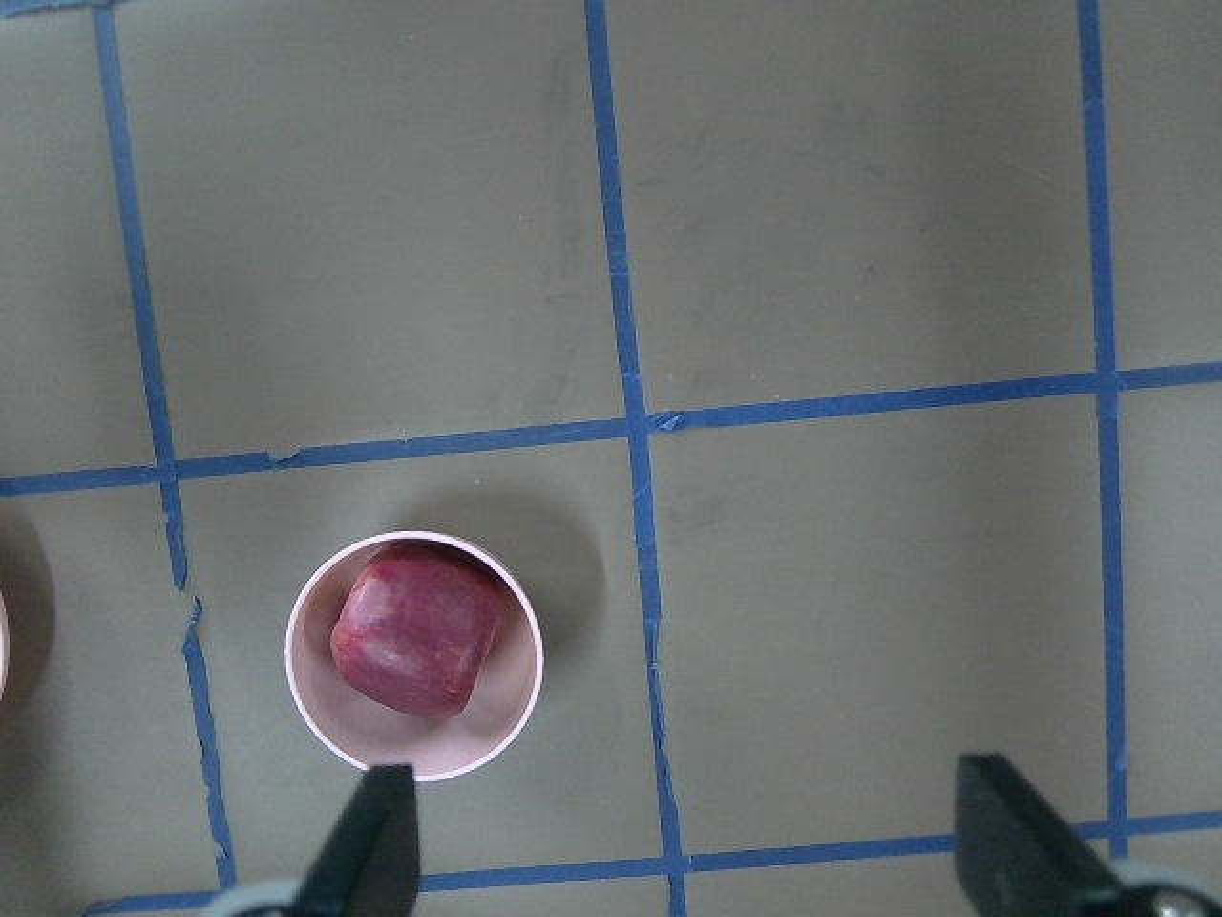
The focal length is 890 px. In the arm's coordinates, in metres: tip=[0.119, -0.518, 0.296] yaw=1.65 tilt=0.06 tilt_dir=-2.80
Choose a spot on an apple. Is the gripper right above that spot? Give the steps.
Apple: pixel (422, 612)
Going straight down, the gripper lands at: (652, 545)
Error right in the image: about -0.108 m
Error up in the image: about -0.022 m
Image right, in the arm's axes = (cos(yaw), sin(yaw)) = (cos(1.65), sin(1.65)) = (-0.079, 0.997)
Image up, in the arm's axes = (-sin(yaw), cos(yaw)) = (-0.997, -0.079)
Move = error right * image right + error up * image up = -0.108 * (-0.079, 0.997) + (-0.022) * (-0.997, -0.079) = (0.030, -0.106) m
Goal = tip + move = (0.119, -0.518) + (0.030, -0.106) = (0.149, -0.624) m
Distance to move = sqrt(0.030^2 + (-0.106)^2) = 0.110 m
Lined up (within 0.02 m)? 0.110 >= 0.02, so no
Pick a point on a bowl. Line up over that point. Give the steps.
Bowl: pixel (363, 730)
Going straight down, the gripper lands at: (652, 545)
Error right in the image: about -0.144 m
Error up in the image: about -0.084 m
Image right, in the arm's axes = (cos(yaw), sin(yaw)) = (cos(1.65), sin(1.65)) = (-0.079, 0.997)
Image up, in the arm's axes = (-sin(yaw), cos(yaw)) = (-0.997, -0.079)
Move = error right * image right + error up * image up = -0.144 * (-0.079, 0.997) + (-0.084) * (-0.997, -0.079) = (0.095, -0.137) m
Goal = tip + move = (0.119, -0.518) + (0.095, -0.137) = (0.214, -0.655) m
Distance to move = sqrt(0.095^2 + (-0.137)^2) = 0.167 m
Already lined up (within 0.02 m)? 0.167 >= 0.02, so no
